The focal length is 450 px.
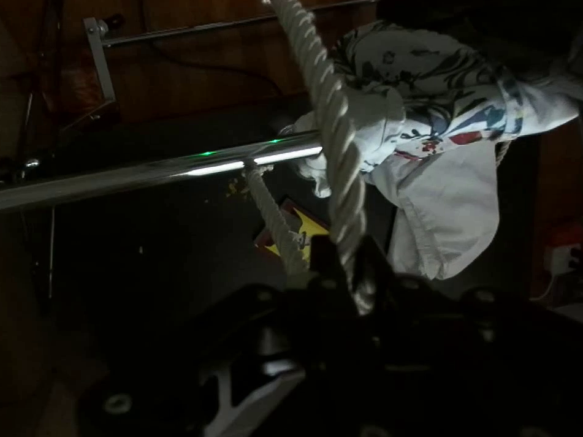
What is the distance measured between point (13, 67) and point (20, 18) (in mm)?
124

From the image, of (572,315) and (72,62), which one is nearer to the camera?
(72,62)

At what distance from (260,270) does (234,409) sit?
0.758 metres

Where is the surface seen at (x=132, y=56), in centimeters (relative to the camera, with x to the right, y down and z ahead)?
(-39.2, -40.1, 108.7)

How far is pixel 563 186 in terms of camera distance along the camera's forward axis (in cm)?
148.6

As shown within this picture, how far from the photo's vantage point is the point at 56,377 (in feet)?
3.049

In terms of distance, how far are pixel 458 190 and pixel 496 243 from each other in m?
0.226

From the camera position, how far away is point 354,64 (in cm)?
60.2

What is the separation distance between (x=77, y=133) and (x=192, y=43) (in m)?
0.538

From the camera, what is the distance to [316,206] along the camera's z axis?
33.03 inches

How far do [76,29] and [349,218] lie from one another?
111.2 centimetres

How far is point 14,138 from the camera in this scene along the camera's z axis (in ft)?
2.955

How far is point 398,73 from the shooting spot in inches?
21.62

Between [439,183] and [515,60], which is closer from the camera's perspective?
[515,60]

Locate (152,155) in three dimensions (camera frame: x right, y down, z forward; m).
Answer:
(-0.232, -0.105, 0.740)

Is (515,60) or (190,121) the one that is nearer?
(515,60)

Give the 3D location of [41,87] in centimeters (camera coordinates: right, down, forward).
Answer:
(-60.2, -31.6, 105.0)

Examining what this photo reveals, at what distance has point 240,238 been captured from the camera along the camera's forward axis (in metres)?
0.832

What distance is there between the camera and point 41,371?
0.886 meters

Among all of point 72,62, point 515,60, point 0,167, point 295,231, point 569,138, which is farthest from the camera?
point 569,138

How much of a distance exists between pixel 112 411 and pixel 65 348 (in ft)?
3.389

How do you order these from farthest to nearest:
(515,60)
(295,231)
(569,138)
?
(569,138) > (295,231) > (515,60)

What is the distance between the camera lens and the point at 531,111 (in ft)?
1.277
